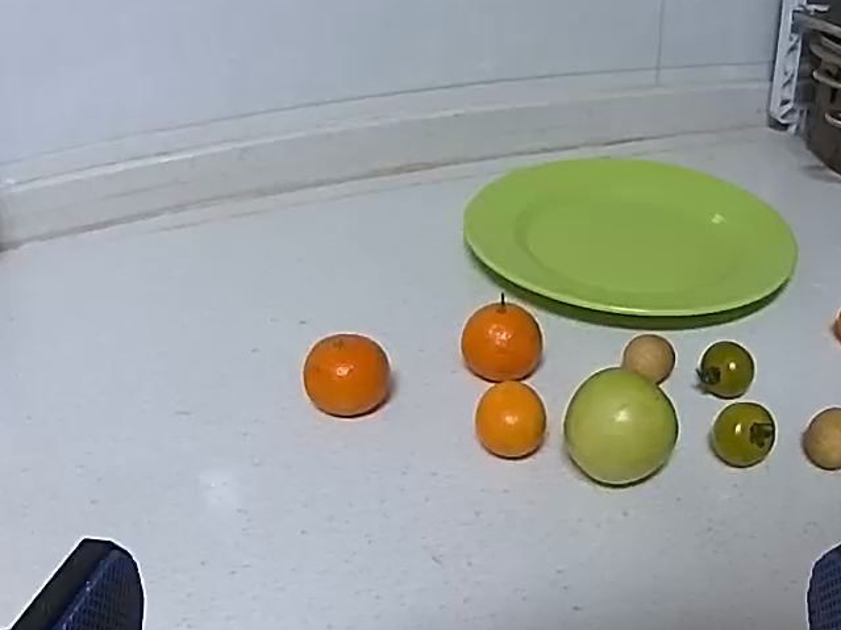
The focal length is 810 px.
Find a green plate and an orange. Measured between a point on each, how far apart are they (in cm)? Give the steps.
Green plate: pixel (649, 240), depth ~ 53.5 cm
Orange: pixel (349, 370), depth ~ 37.7 cm
Difference in the image plane ~ 19.2 cm
Depth difference = 53.5 - 37.7 = 15.8 cm
Straight-line distance = sqrt(difference in the image plane**2 + depth difference**2) = sqrt(19.2**2 + 15.8**2) = 24.9 cm
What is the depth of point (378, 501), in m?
0.343
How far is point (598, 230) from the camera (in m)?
0.547
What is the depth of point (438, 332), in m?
0.453
